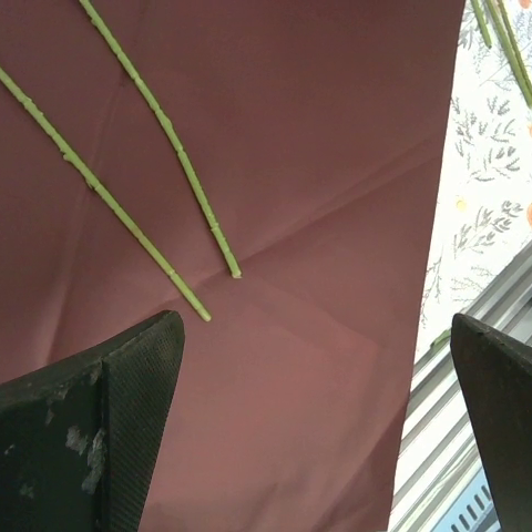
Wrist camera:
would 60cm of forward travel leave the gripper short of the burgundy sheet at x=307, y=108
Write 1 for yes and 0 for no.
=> 0
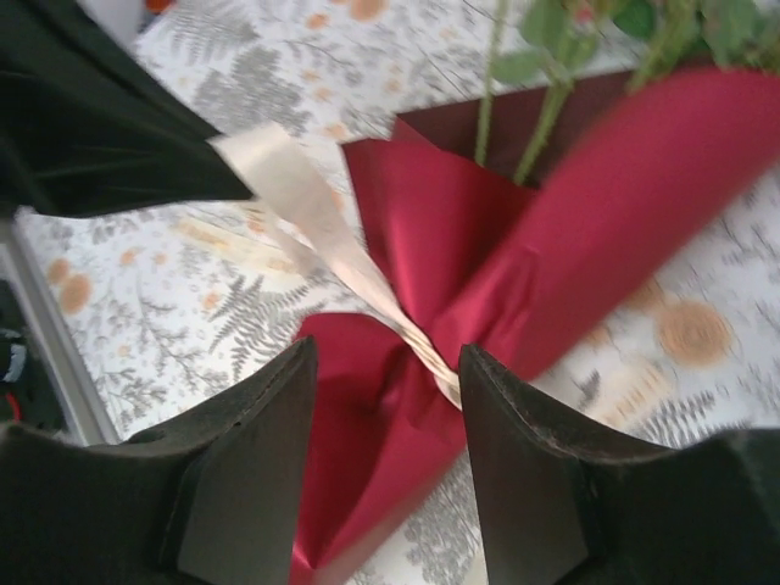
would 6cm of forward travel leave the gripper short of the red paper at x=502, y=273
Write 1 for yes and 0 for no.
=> 1
